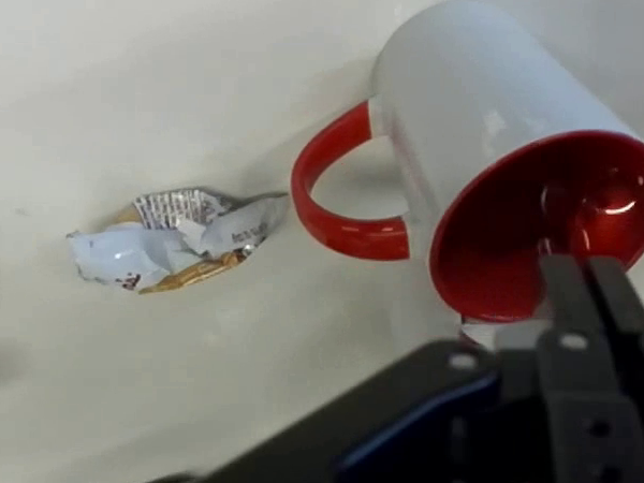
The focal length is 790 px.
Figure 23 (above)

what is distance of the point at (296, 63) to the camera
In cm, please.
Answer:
32.8
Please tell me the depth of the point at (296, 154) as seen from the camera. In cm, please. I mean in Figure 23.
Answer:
35.9
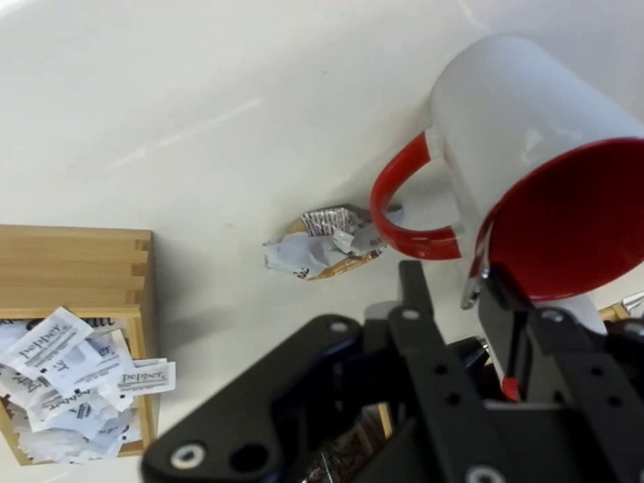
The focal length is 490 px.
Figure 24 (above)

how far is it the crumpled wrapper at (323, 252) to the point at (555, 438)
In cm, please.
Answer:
22.1
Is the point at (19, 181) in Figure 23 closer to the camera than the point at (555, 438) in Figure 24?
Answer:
nope
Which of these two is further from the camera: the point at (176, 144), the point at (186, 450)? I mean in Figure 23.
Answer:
point at (186, 450)
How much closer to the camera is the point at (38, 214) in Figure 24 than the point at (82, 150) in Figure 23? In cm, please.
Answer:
4.7
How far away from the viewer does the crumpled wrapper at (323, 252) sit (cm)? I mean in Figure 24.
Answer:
30.1
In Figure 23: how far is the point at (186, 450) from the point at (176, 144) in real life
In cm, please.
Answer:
22.5
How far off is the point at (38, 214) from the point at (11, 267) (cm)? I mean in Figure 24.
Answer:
3.4
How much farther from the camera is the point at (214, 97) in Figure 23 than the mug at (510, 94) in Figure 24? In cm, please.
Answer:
12.7
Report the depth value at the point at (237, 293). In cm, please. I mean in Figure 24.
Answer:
36.1
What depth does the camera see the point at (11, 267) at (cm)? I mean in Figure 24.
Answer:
27.2
